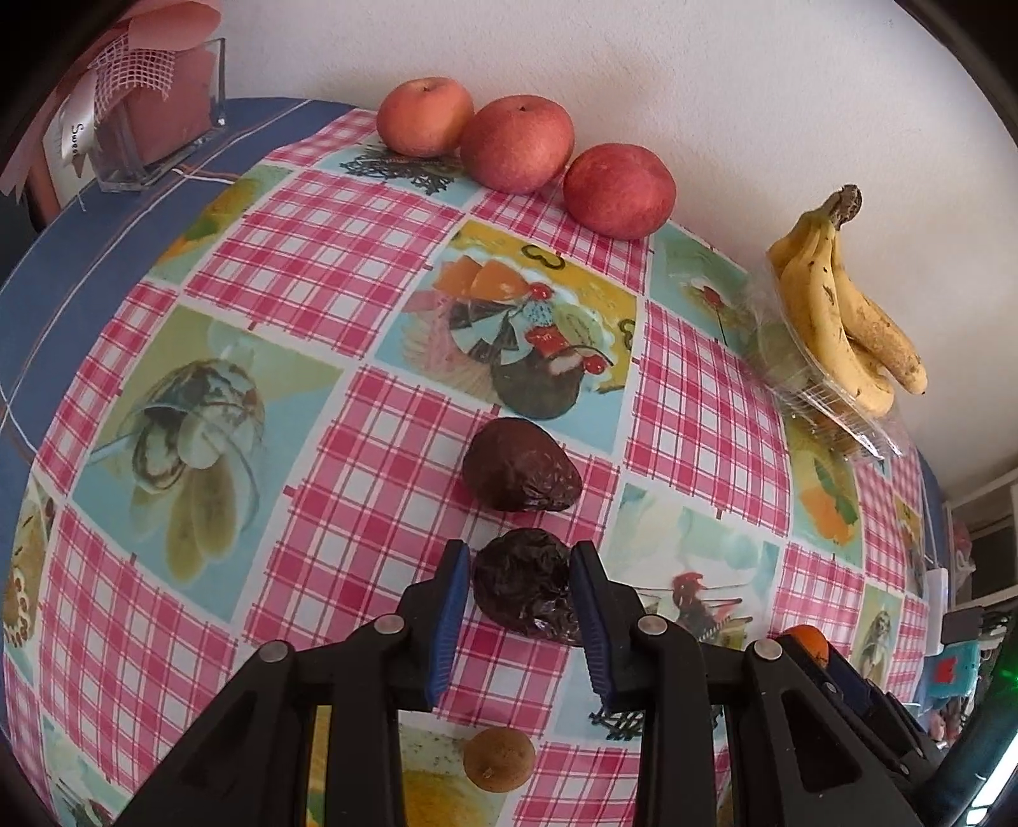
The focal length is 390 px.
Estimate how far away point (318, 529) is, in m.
0.131
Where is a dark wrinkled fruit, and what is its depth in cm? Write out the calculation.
Pixel: (514, 466)
Endpoints: (462, 464), (573, 464)
Span in pixels = 573 - 462 = 111 px
True span: about 4.0 cm
Distance from the camera = focal length * true span / span in pixels = 390 * 4.0 / 111 = 14.1 cm
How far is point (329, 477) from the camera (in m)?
0.138
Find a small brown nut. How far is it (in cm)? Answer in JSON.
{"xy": [500, 756], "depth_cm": 10.2}
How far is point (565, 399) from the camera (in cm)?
17.7
